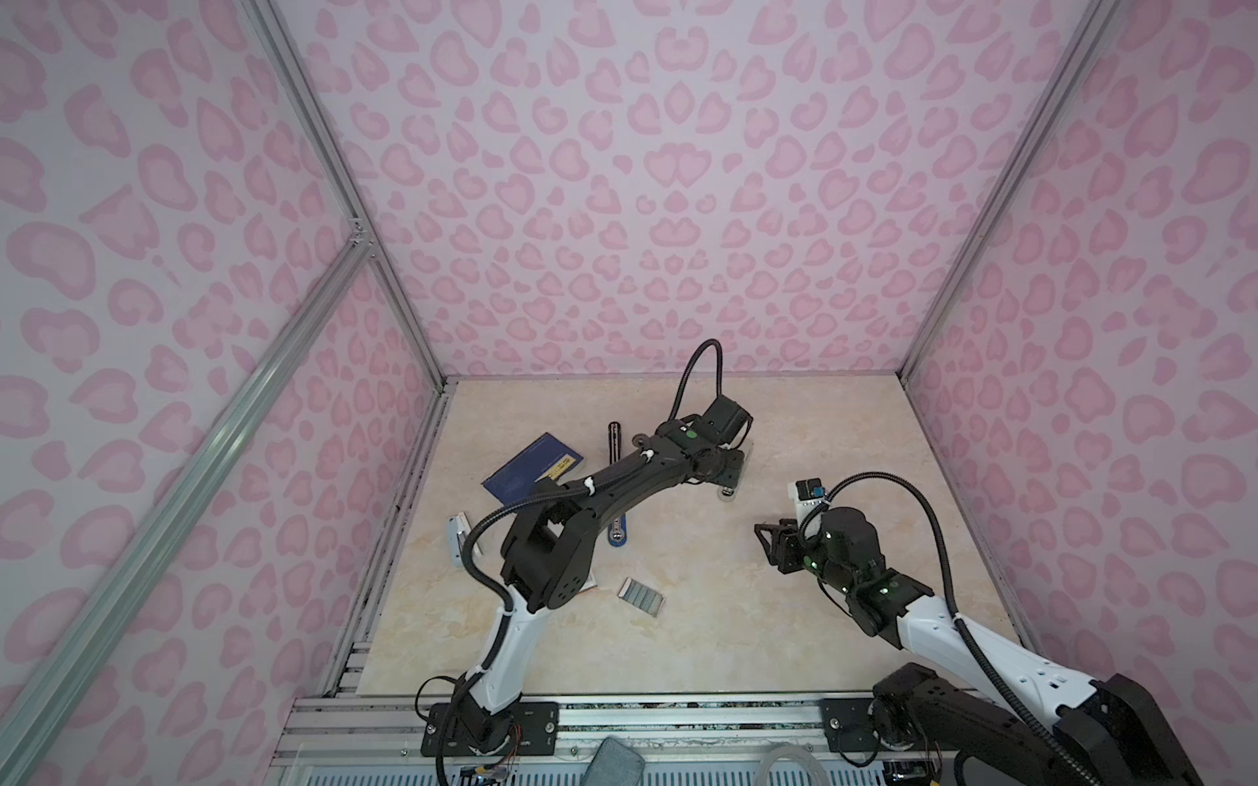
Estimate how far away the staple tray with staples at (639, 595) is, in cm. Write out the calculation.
Endpoints: (618, 584), (660, 606)
Real size ≈ 8.3 cm
Apparent size = √((660 - 618)² + (606 - 584)²) = 47 px
Focal length ≈ 490 px
Depth = focal length × real size / apparent size = 490 × 8.3 / 47 = 86.5 cm
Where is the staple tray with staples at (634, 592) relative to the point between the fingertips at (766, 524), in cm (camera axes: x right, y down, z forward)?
-23.2, 12.8, 2.4
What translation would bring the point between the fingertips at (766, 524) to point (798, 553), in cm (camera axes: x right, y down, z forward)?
2.4, 2.1, -10.6
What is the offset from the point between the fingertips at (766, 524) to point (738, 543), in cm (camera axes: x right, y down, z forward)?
-3.3, 5.7, 8.9
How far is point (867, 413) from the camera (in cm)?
116.0
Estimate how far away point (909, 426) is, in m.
1.141
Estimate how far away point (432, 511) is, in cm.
99.4
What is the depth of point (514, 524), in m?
0.553
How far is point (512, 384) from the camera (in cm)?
122.3
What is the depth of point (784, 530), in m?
0.771
